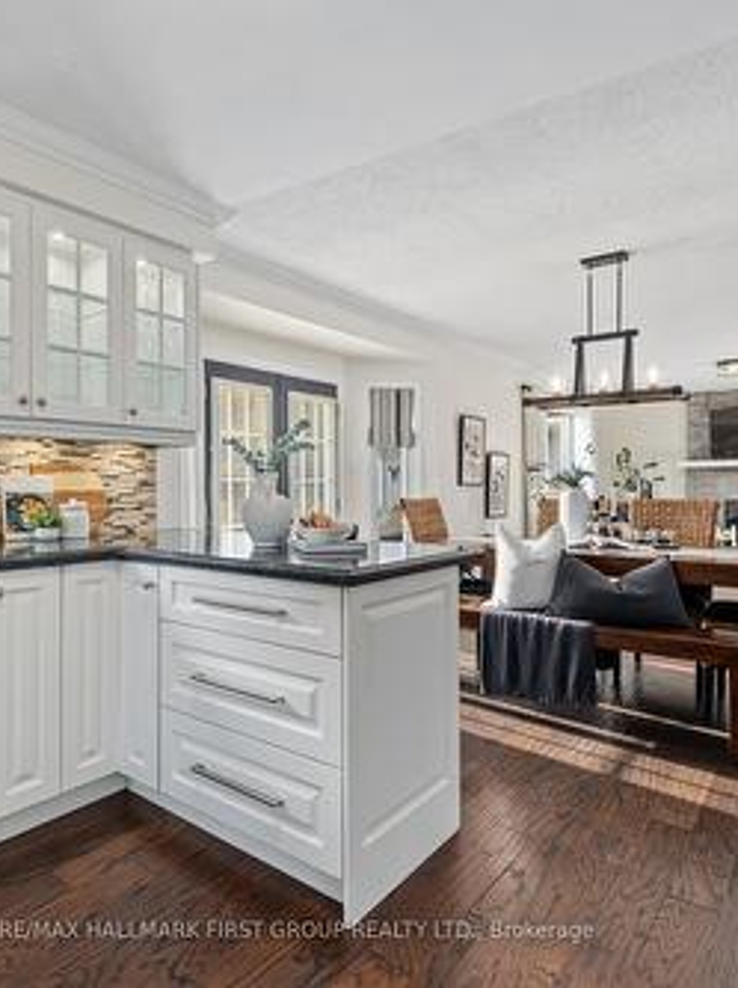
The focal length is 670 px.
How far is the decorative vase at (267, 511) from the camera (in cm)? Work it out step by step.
Edges: (266, 472), (270, 550)
Real size ≈ 27.7 cm
Size in the image = √((270 − 266)² + (550 − 472)²) = 78 px
Depth = focal length × real size / size in the image = 670 × 27.7 / 78 = 237.9 cm
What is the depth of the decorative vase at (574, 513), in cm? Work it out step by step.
Edges: (574, 489), (575, 544)
Real size ≈ 33.5 cm
Size in the image = √((575 − 574)² + (544 − 489)²) = 55 px
Depth = focal length × real size / size in the image = 670 × 33.5 / 55 = 408.1 cm
